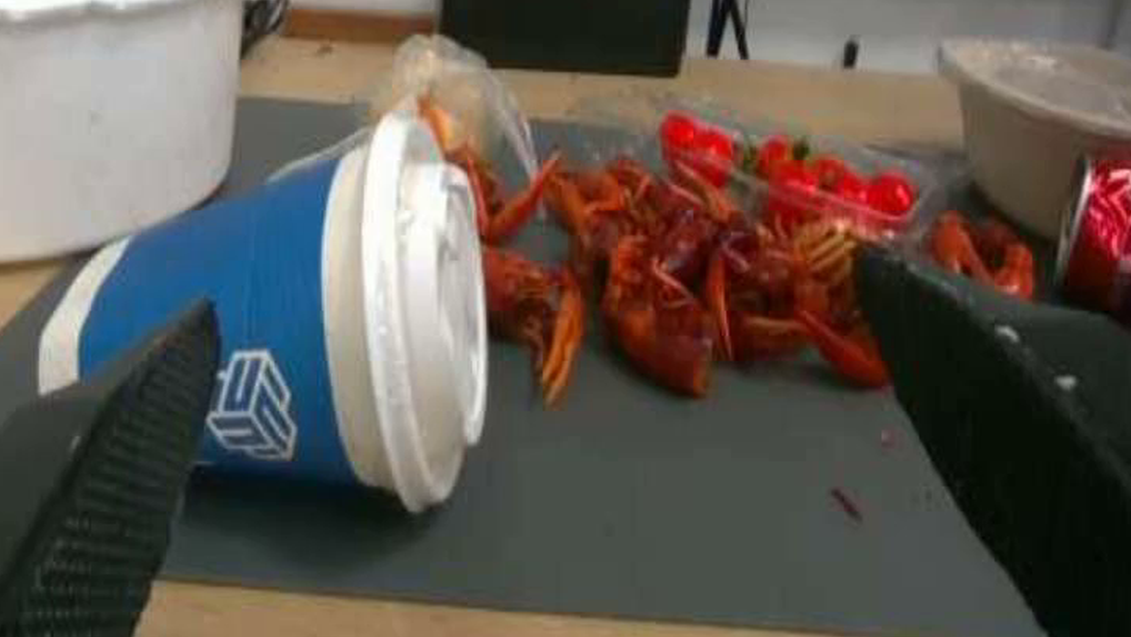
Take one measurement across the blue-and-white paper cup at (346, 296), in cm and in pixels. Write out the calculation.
Physical size: about 12.7 cm
Edges: (106, 245), (486, 327)
Size in the image = sqrt((486 - 106)^2 + (327 - 245)^2) = 389 px
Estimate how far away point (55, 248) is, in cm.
34.6
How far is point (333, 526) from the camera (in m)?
0.227
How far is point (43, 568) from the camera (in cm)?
7.3
